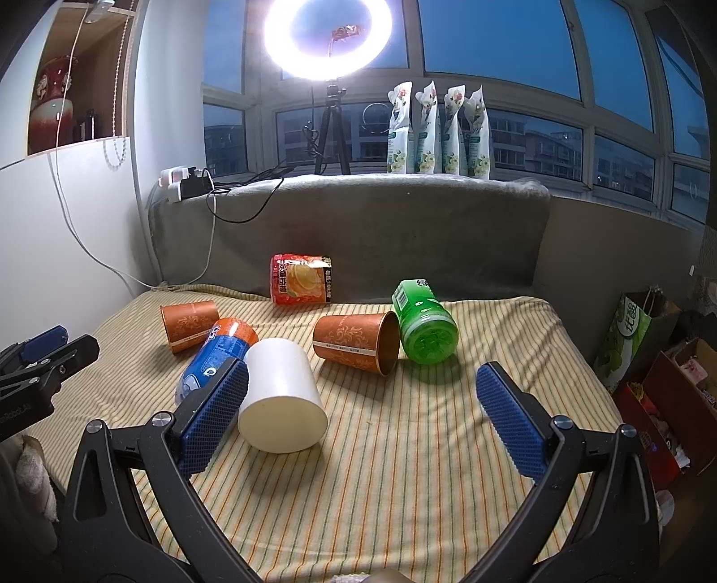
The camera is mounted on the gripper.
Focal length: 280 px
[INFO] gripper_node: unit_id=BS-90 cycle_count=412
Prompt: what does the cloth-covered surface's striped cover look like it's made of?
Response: It looks like woven fabric.

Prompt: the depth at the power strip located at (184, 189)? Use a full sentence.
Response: From where the picture was taken, the power strip located at (184, 189) is about 47.7 cm away.

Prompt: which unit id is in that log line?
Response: BS-90

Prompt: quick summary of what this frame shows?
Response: A gripper's open jaws face a striped cloth with several cups and containers lying on it, with a lit ring light and windows behind.

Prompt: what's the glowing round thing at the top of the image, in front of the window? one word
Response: Light

